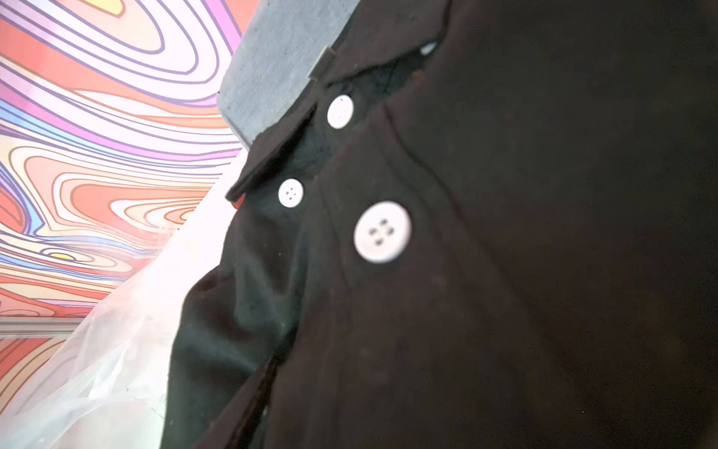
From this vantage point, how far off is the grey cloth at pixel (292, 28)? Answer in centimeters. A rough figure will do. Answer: 17
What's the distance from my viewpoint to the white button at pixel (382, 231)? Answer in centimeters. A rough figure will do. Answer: 6
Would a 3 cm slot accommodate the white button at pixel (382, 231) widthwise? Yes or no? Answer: yes
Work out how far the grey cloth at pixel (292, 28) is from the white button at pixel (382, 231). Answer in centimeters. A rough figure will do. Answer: 18
